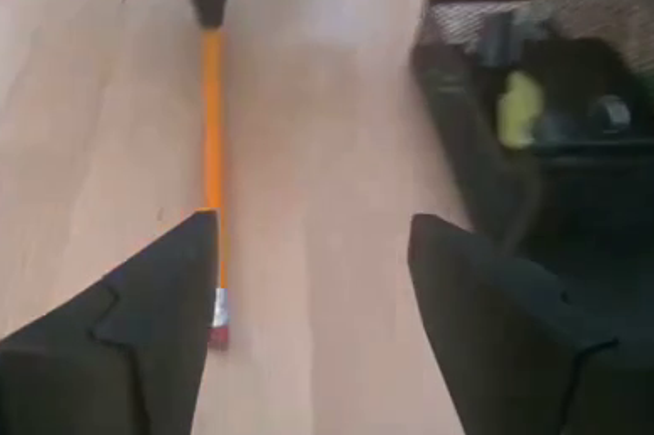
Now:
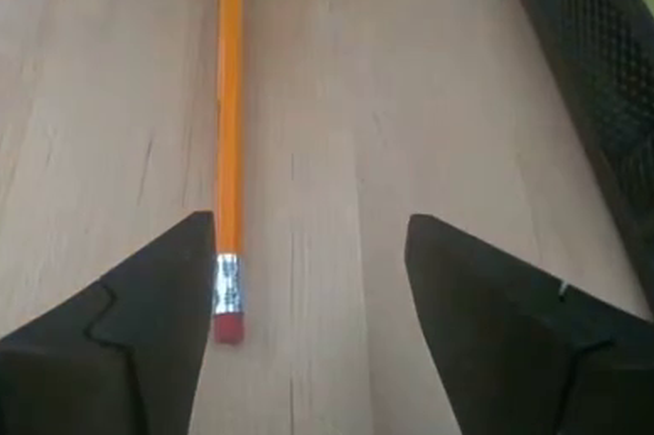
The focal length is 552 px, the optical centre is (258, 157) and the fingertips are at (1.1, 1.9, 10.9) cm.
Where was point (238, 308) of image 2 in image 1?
[225, 322]
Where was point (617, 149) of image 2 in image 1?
[487, 213]
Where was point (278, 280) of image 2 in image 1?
[253, 309]
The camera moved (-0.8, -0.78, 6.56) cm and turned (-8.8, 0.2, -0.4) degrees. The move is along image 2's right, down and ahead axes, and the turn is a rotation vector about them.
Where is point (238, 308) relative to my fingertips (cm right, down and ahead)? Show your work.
Match in image 1: (225, 322)
Lens distortion: small
Without the rotation = (225, 322) rotated by (8.8, -0.2, 0.4) degrees = (223, 233)
Disparity in y = 233 - 308 = -75 px
Pixels from centre = 233 - 157 = 76 px
Depth = (focal length × move down - pixels from centre × move ahead) / disparity = (552 × (-0.78) - 76 × 6.56) / (-75) = (-430.56 - 498.56) / (-75) = -929.12 / (-75) = 12.4 cm
Right of the camera = (x - centre x) × depth / focal length = (238 - 258) × 12.4 / 552 = -0.4 cm
Down from the camera = (y - centre y) × depth / focal length = (308 - 157) × 12.4 / 552 = 3.4 cm
Offset = (right, down, depth) - fingertips = (-0.4, 3.4, 12.4) - (1.1, 1.9, 10.9) = (-1.5, 1.5, 1.5) cm
Would closing now pinch that exact spot? no
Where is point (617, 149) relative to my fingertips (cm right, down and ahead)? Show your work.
Match in image 1: (487, 213)
Lens distortion: small
Without the rotation = (487, 213) rotated by (8.8, -0.2, 0.4) degrees = (484, 130)
Disparity in x = 484 - 617 = -133 px
Pixels from centre = 484 - 258 = 226 px
Depth = (focal length × move right - pixels from centre × move ahead) / disparity = (552 × (-0.8) - 226 × 6.56) / (-133) = (-441.6 - 1482.56) / (-133) = -1924.16 / (-133) = 14.5 cm
Right of the camera = (x - centre x) × depth / focal length = (617 - 258) × 14.5 / 552 = 9.4 cm
Down from the camera = (y - centre y) × depth / focal length = (149 - 157) × 14.5 / 552 = -0.2 cm
Offset = (right, down, depth) - fingertips = (9.4, -0.2, 14.5) - (1.1, 1.9, 10.9) = (8.3, -2.1, 3.6) cm
Would closing now pinch that exact spot? no
